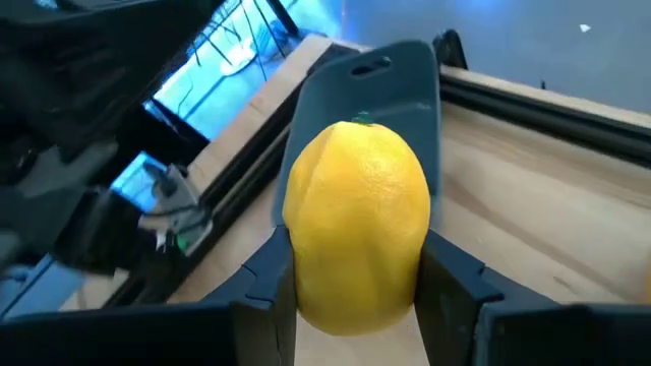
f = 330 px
1. In this image, is the yellow toy lemon at (356, 206) narrower than 7 cm?
a: Yes
b: No
a
2. which is deeper the yellow toy lemon at (356, 206) or the grey tray at (376, 85)
a: the yellow toy lemon
b: the grey tray
b
3. What size is the yellow toy lemon at (356, 206) along its longest edge?
a: 11.9 cm
b: 6.0 cm
b
